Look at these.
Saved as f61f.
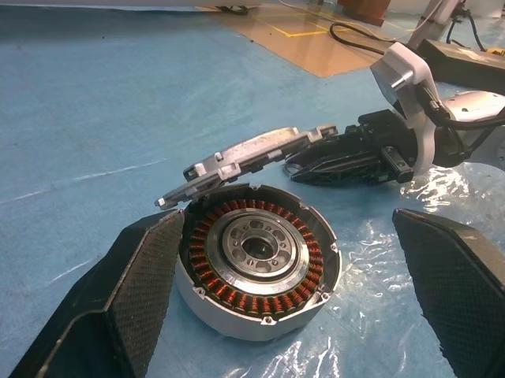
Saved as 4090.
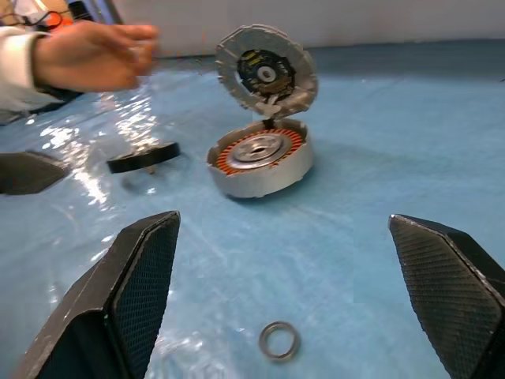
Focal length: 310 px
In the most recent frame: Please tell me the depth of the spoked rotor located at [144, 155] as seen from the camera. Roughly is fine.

~0.35 m.

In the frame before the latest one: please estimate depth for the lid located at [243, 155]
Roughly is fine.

~0.13 m.

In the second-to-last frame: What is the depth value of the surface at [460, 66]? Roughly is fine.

~0.58 m.

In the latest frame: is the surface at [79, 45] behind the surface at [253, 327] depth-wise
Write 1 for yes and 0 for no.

1

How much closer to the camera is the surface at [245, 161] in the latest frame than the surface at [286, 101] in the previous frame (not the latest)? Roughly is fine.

0.13 m.

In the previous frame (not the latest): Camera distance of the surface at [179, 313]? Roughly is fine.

~0.17 m.

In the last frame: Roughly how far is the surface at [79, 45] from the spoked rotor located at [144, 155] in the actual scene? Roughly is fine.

~0.14 m.

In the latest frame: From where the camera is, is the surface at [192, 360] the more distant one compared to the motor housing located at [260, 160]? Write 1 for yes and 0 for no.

0

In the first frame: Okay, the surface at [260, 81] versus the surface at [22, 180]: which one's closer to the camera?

The surface at [22, 180].

